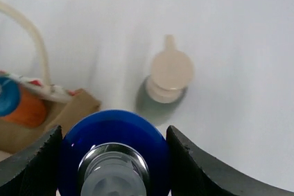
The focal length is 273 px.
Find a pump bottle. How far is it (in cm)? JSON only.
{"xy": [170, 79], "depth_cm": 29.5}
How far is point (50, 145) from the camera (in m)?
0.115
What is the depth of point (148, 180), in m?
0.112
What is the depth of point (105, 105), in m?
0.501
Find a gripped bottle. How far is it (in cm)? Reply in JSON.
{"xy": [112, 155], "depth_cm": 10.7}
